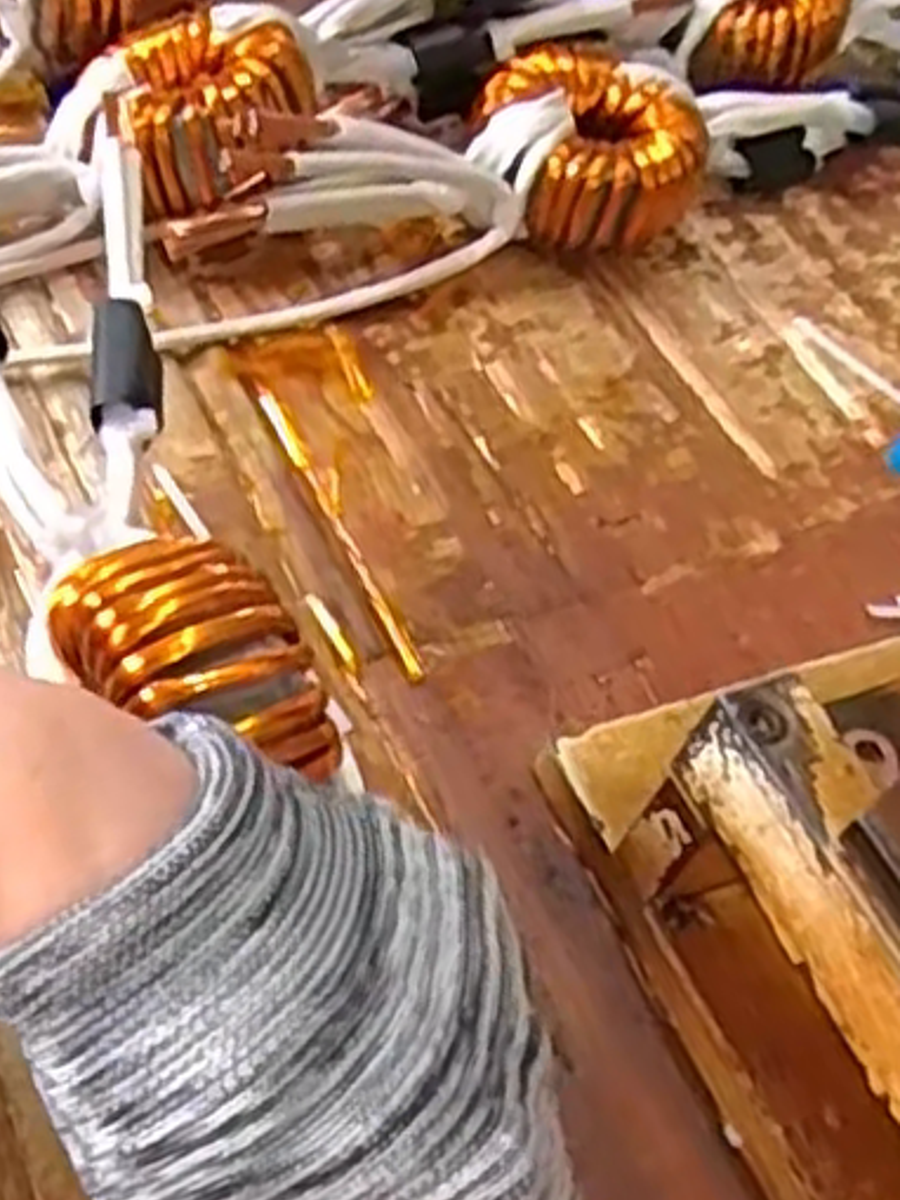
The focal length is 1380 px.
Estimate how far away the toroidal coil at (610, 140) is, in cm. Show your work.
Edge pixels: (476, 122), (705, 122)
Actual span ≈ 8.2 cm
Span in pixels = 705 - 476 = 229 px
Distance from the camera = focal length · actual span / span in pixels = 1380 · 8.2 / 229 = 49.4 cm
